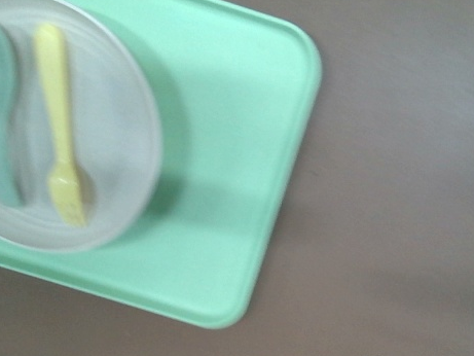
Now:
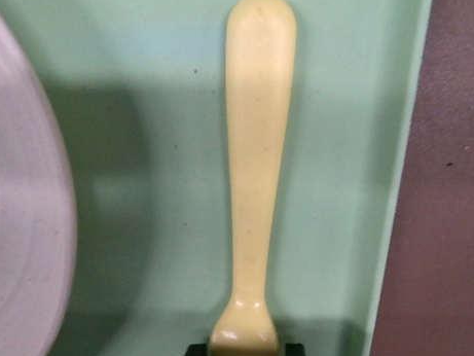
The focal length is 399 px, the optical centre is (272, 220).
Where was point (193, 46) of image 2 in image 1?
[220, 101]
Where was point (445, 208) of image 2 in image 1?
[313, 191]
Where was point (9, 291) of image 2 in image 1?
[115, 185]
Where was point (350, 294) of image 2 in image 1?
[265, 220]
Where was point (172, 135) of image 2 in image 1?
[203, 134]
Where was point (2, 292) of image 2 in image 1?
[112, 185]
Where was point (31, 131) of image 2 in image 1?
[145, 119]
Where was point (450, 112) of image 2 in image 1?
[320, 151]
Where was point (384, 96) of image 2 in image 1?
[293, 138]
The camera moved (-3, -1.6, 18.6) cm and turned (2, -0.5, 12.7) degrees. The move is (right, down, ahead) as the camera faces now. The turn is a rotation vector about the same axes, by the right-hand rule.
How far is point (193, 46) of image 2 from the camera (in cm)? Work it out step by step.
Same point in image 1: (220, 101)
Lens distortion: small
With the camera's turn undone = (220, 101) rotated by (-2, 0.5, -12.7) degrees = (201, 130)
Parallax in y = 130 - 46 = 84 px
Pixels from centre = 130 - 220 = -90 px
Depth = (focal length * move down - pixels from centre * move ahead) / parallax = (399 * (-1.6) - (-90) * 18.6) / 84 = (-638.4 - (-1674)) / 84 = 1035.6 / 84 = 12.3 cm
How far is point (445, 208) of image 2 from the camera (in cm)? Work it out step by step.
Same point in image 1: (313, 191)
Lens distortion: small
With the camera's turn undone = (313, 191) rotated by (-2, 0.5, -12.7) degrees = (311, 196)
Parallax in x = 311 - 445 = -134 px
Pixels from centre = 311 - 272 = 39 px
Depth = (focal length * move right - pixels from centre * move ahead) / parallax = (399 * (-3) - 39 * 18.6) / (-134) = (-1197 - 725.4) / (-134) = -1922.4 / (-134) = 14.3 cm
